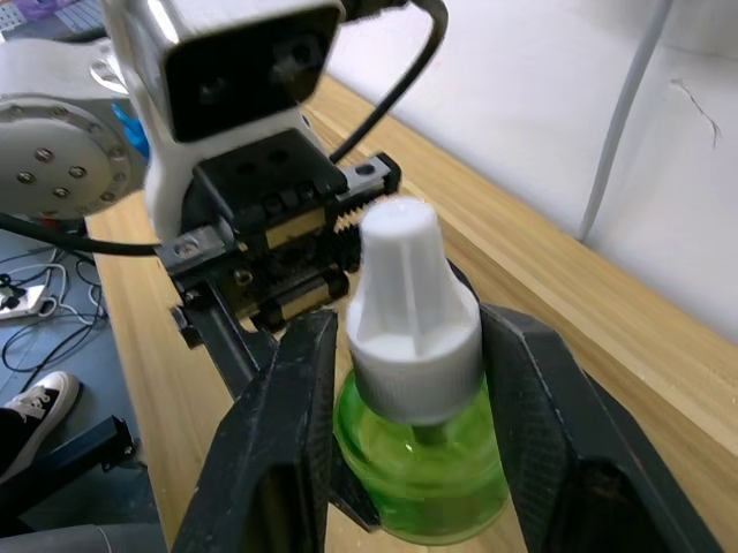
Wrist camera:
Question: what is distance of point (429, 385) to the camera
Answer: 8.3 cm

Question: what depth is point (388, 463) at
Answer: 9.6 cm

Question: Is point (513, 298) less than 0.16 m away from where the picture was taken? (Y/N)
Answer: N

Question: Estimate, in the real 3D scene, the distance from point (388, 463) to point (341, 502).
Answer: 1.5 cm

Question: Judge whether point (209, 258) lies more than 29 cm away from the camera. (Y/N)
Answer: N

